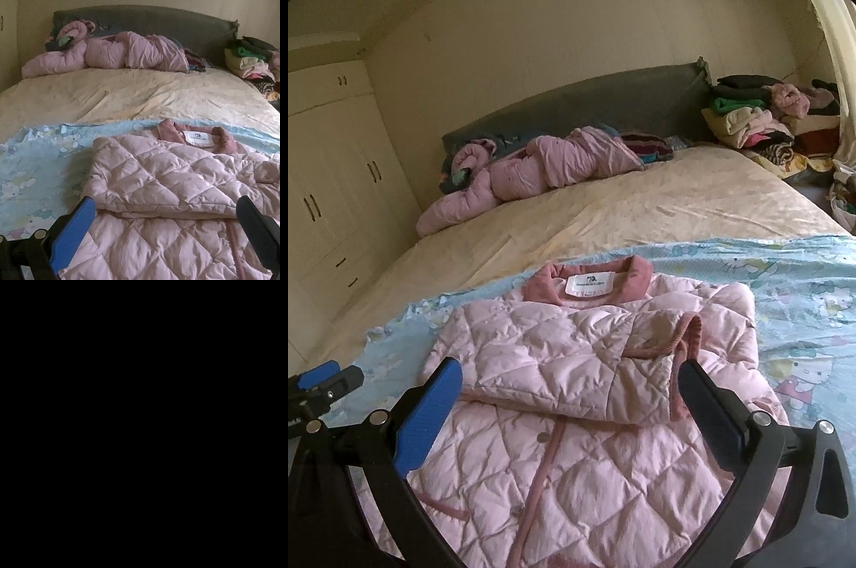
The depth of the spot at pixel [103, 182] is 312 mm.
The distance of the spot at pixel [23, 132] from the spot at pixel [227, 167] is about 651 mm.
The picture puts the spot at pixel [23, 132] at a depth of 526 mm.
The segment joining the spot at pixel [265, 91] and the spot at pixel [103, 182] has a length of 1673 mm.
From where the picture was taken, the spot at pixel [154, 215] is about 272 mm away.
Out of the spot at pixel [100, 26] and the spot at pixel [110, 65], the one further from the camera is the spot at pixel [100, 26].
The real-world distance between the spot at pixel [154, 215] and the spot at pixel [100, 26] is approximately 1868 mm.
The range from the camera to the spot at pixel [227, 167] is 332 mm.
